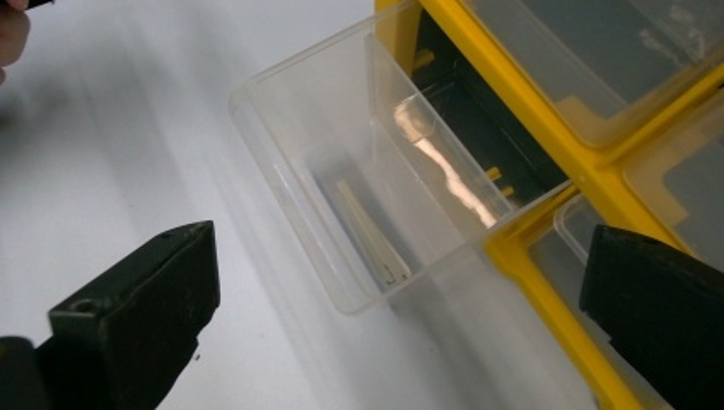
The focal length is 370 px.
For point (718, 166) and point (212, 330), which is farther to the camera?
point (212, 330)

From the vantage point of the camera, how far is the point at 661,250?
74 mm

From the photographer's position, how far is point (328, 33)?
314 mm

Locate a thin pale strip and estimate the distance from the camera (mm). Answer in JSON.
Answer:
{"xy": [371, 233], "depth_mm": 251}

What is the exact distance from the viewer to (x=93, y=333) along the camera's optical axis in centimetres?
4.9

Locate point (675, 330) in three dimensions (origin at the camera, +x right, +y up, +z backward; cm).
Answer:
(5.9, -2.3, -6.9)

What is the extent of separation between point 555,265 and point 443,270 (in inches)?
2.64

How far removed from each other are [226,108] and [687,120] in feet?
0.910

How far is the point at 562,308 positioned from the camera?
210 mm

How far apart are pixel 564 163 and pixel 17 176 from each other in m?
0.360

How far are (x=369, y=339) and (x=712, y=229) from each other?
0.563 feet

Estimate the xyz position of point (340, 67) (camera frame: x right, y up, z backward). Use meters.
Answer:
(-0.011, 0.072, -0.194)

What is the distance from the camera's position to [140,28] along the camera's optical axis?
32.4cm

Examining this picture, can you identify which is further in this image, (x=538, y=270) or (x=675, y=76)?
(x=538, y=270)

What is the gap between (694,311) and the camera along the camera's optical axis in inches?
2.58

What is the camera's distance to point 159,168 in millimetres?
274

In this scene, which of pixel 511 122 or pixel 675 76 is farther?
pixel 511 122

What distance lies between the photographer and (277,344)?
0.749 feet
